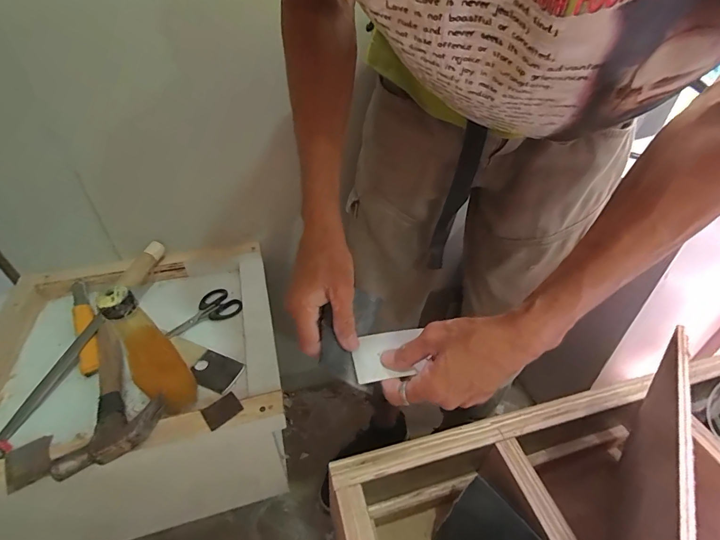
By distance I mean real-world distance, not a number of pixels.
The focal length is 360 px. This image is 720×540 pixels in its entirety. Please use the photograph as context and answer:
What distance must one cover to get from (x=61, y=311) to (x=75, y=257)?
0.364 feet

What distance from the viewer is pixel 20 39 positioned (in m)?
0.407

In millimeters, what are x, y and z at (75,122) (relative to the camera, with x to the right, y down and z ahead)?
(-414, -215, 525)

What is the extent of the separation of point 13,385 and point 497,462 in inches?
26.00

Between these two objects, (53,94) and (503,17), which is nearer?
(503,17)

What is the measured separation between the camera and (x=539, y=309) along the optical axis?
0.274 meters

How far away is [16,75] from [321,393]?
0.855 metres

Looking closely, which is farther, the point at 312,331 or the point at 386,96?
the point at 386,96

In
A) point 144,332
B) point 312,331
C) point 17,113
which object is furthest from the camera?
point 17,113

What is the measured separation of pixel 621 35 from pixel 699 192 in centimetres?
15.6

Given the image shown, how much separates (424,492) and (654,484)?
295mm

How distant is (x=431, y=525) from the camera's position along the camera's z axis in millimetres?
572

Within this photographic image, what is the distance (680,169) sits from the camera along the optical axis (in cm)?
26.2

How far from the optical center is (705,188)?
25.6cm

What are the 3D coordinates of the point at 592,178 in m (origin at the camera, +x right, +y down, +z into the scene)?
(0.255, -0.100, 0.397)

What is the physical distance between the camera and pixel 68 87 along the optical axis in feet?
1.612

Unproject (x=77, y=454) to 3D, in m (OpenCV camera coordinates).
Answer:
(-0.280, 0.182, 0.358)

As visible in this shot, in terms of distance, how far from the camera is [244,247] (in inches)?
25.78

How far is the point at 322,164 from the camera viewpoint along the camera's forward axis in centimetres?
35.9

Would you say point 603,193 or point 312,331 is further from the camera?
point 603,193

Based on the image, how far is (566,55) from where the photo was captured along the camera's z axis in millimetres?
181

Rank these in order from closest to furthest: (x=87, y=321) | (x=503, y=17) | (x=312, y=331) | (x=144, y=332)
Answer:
(x=503, y=17)
(x=312, y=331)
(x=144, y=332)
(x=87, y=321)

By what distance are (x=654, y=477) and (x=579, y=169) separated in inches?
14.91
